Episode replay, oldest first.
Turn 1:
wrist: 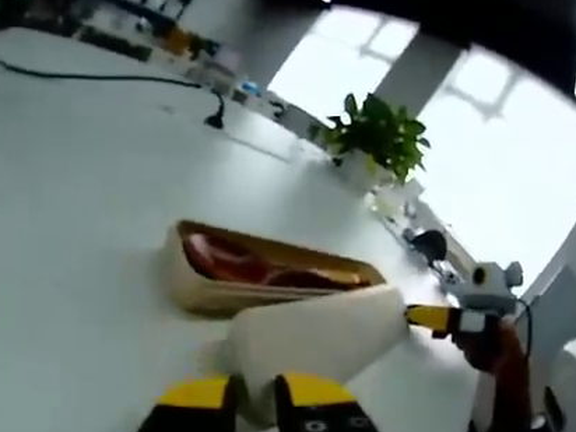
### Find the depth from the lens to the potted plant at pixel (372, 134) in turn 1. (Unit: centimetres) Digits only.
99.1

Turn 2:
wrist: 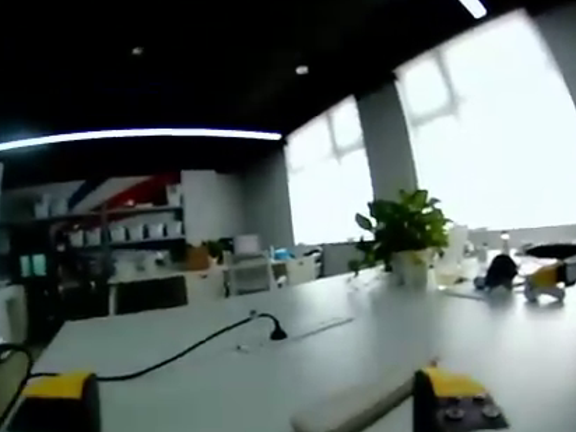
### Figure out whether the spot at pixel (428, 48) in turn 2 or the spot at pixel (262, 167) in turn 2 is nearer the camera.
spot at pixel (428, 48) in turn 2

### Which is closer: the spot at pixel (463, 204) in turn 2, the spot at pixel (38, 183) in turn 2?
spot at pixel (463, 204) in turn 2

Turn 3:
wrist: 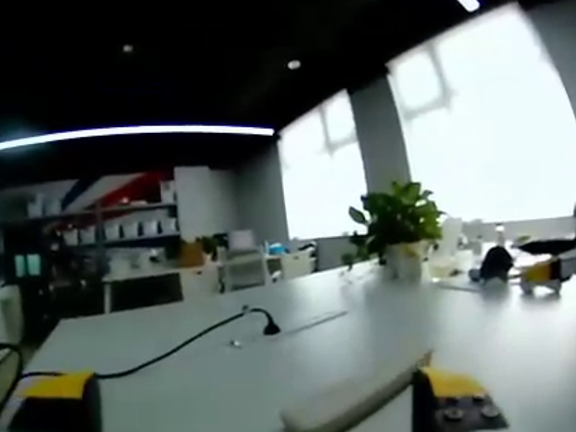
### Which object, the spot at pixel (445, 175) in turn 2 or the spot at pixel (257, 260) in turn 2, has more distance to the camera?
spot at pixel (257, 260) in turn 2

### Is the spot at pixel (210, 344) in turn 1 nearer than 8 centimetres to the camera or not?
No.

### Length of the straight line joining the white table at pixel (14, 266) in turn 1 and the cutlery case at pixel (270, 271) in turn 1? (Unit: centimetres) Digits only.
14.8

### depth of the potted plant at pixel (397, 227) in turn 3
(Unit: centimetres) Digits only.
103.7

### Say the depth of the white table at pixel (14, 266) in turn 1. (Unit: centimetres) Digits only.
8.4

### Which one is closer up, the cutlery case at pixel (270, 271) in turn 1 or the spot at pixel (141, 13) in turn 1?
cutlery case at pixel (270, 271) in turn 1

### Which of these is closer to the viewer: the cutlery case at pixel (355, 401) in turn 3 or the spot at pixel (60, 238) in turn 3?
cutlery case at pixel (355, 401) in turn 3

